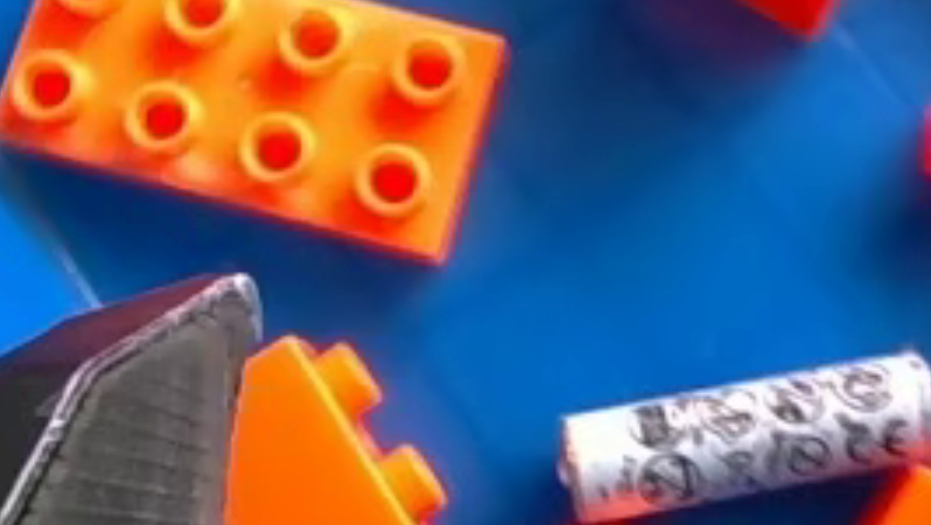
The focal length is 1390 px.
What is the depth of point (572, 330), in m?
0.182
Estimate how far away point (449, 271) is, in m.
0.183
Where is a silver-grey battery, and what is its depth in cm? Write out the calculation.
Position in the image: (852, 418)
Edge pixels: (742, 386), (762, 492)
Apparent span = √((762 − 742)² + (492 − 386)²) = 108 px
True span ≈ 1.3 cm
Distance from the camera = focal length × true span ÷ apparent span = 1390 × 1.3 ÷ 108 = 16.7 cm
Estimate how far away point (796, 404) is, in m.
0.168
